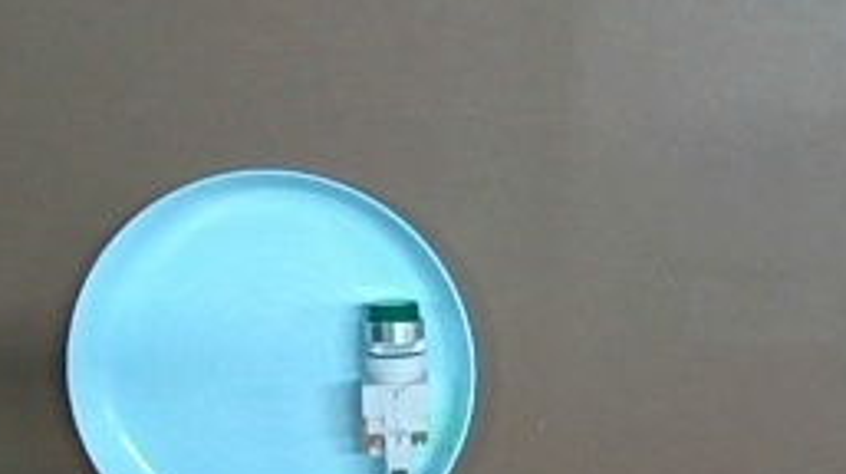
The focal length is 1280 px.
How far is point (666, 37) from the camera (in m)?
0.577
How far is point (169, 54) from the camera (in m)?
0.572
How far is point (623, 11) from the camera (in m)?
0.575
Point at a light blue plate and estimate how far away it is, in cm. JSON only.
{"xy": [218, 307], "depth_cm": 58.7}
